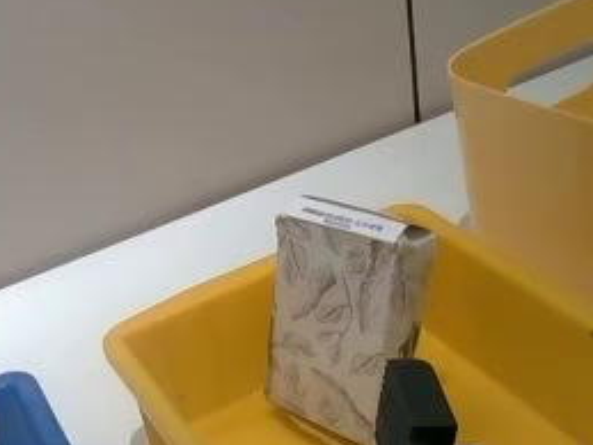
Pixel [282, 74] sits 65.6 cm from the camera.
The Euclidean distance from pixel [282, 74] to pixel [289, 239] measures 27.3 cm.
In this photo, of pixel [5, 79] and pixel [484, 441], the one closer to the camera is pixel [484, 441].
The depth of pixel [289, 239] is 40.7 cm.
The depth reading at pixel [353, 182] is 68.4 cm.
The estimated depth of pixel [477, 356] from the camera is 46.5 cm.
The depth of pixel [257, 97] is 65.1 cm.
